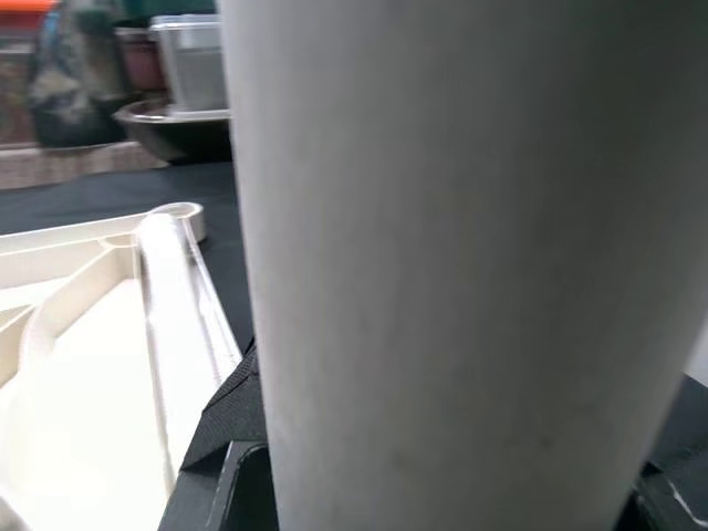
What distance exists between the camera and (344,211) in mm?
46

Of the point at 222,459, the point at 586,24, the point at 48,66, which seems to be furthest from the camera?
the point at 48,66

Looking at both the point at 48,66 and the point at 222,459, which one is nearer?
the point at 222,459

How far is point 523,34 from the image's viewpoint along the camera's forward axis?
0.038 meters

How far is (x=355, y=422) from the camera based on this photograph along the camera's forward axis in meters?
0.055

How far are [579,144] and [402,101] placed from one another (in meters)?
0.017

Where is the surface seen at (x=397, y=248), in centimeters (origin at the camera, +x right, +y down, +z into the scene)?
(0.4, -0.1, 4.6)

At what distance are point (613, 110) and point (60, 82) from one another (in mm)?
1144

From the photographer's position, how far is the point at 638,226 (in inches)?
1.71

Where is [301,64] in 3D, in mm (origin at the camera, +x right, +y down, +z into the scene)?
(-5, -19, 43)

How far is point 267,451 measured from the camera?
0.066m

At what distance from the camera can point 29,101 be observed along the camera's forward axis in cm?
92.3

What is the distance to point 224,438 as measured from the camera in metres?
0.066

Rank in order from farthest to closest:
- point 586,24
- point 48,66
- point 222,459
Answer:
point 48,66 → point 222,459 → point 586,24

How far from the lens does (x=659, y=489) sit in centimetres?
6.3

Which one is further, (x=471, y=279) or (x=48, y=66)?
(x=48, y=66)

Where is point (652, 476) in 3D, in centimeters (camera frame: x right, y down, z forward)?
(4.2, 3.1, 6.4)

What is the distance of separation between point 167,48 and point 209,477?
0.759m

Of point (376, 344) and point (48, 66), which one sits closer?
point (376, 344)

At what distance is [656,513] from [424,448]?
35mm

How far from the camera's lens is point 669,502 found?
61 millimetres

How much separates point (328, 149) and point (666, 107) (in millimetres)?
31
